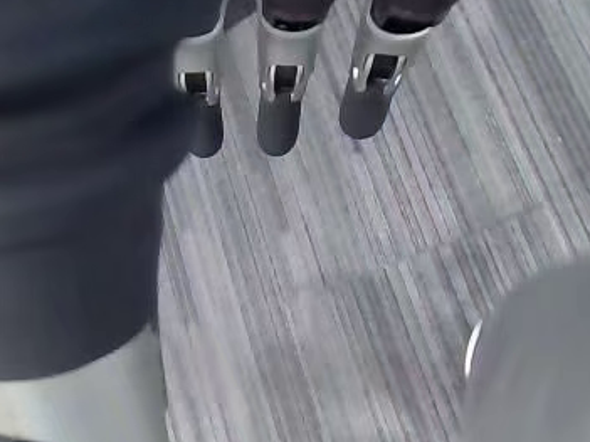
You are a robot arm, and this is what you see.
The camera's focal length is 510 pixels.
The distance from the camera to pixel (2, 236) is 2 inches.
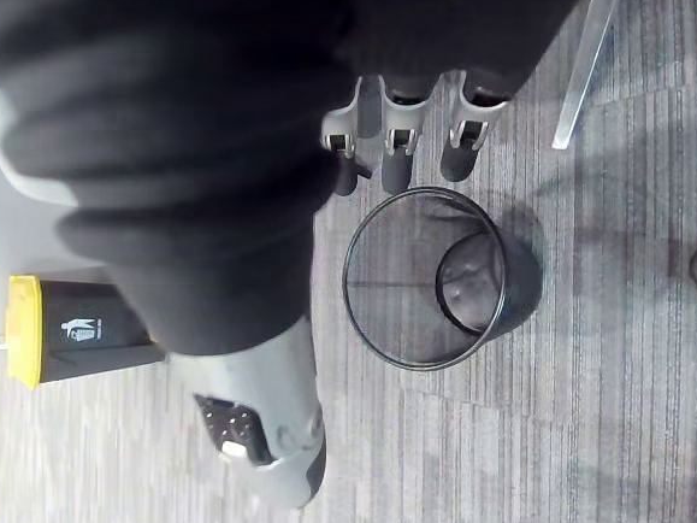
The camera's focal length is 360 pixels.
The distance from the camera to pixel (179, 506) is 43 inches.
